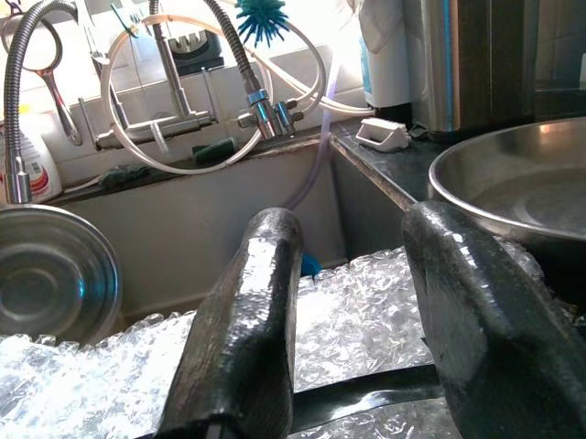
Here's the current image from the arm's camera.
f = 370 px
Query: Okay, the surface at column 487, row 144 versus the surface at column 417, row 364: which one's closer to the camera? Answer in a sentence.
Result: Pretty sure it's the surface at column 417, row 364.
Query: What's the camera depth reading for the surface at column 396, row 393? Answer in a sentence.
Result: I'd estimate 11.0 cm.
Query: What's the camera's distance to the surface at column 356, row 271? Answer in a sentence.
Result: The depth is 14.8 cm.
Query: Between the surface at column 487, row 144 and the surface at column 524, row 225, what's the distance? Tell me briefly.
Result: approx 12.4 cm
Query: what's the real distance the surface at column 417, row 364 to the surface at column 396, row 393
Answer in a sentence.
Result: That's roughly 1.2 cm.
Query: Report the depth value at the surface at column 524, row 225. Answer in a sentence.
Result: The depth is 14.9 cm.
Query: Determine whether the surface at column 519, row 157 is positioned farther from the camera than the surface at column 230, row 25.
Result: No
